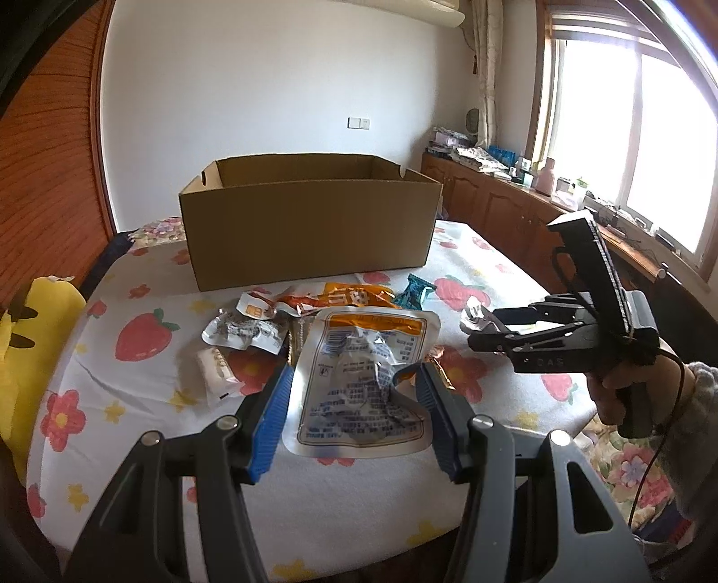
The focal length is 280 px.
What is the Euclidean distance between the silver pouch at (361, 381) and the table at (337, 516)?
about 10.0 centimetres
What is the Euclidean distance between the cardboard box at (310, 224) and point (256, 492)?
about 25.5 centimetres
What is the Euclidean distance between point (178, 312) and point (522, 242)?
about 160.2 centimetres
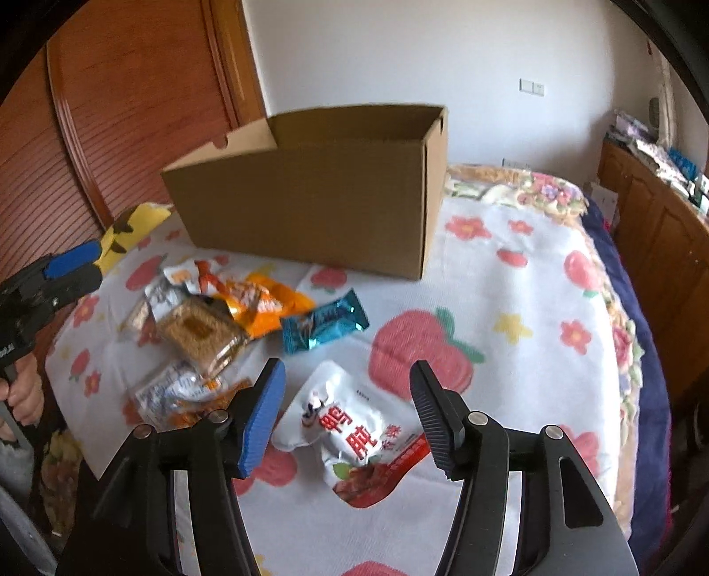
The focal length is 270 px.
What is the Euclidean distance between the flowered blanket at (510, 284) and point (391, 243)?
about 11.7 centimetres
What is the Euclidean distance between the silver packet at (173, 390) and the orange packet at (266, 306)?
about 10.1 centimetres
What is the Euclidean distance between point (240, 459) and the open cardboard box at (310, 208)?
about 19.4 centimetres
